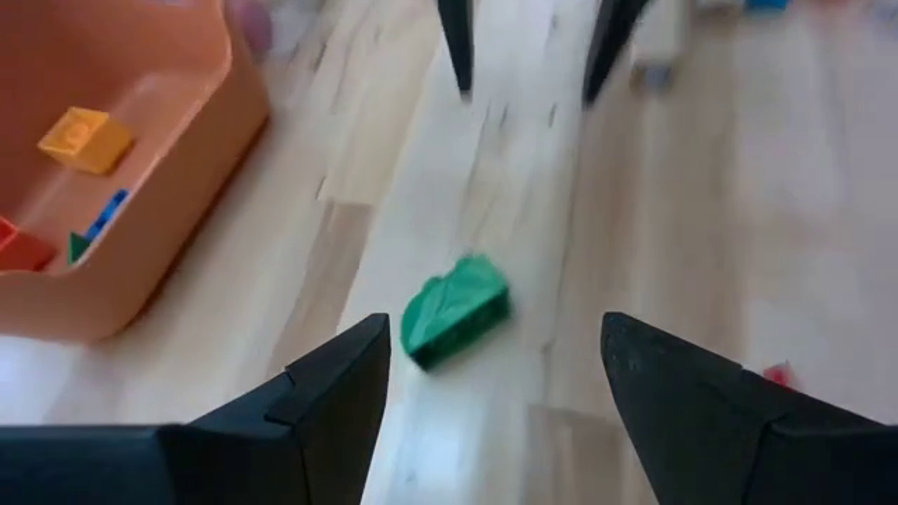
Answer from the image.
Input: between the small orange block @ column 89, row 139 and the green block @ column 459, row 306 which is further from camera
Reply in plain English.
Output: Of the pair the small orange block @ column 89, row 139 and the green block @ column 459, row 306, the one farther out is the small orange block.
